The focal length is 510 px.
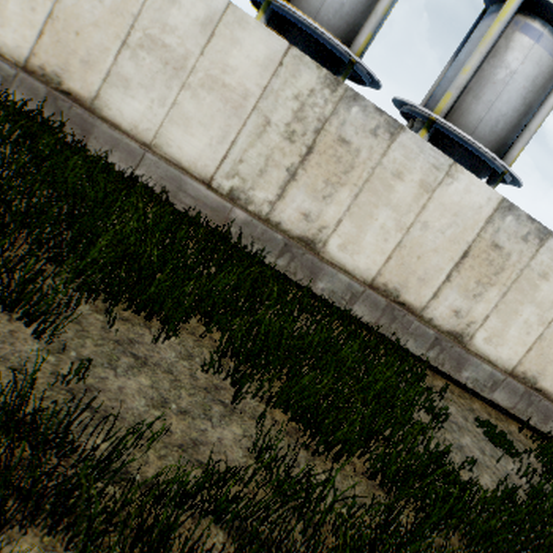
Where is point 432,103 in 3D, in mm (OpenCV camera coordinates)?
(5048, -5586, 15704)

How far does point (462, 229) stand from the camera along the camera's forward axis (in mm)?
9573

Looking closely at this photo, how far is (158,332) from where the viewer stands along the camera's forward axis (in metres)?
5.93

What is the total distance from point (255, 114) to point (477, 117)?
8.66 meters

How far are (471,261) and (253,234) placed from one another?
4370 millimetres

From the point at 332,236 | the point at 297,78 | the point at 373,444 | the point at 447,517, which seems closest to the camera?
the point at 447,517

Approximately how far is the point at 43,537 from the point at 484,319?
8.91 m

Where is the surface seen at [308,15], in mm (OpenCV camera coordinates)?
(979, -7481, 14373)

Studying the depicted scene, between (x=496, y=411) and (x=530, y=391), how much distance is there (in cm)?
85

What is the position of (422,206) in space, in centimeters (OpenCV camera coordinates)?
(286, -137, 952)

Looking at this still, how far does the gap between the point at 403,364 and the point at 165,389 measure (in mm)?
5423

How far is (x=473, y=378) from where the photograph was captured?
10.4m

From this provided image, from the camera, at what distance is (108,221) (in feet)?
22.9

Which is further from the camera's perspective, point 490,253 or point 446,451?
point 490,253

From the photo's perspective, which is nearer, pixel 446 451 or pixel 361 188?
pixel 446 451

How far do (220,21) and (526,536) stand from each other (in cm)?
915

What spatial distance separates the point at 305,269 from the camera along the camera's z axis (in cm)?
1002

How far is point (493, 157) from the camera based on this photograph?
14.0 m

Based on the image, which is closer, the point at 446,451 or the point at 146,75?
the point at 446,451

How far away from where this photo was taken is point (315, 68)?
9.01 meters

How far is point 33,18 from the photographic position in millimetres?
9217

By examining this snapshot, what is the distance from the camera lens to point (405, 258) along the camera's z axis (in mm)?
9830

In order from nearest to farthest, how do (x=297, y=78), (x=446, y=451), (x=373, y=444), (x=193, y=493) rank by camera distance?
(x=193, y=493) < (x=373, y=444) < (x=446, y=451) < (x=297, y=78)
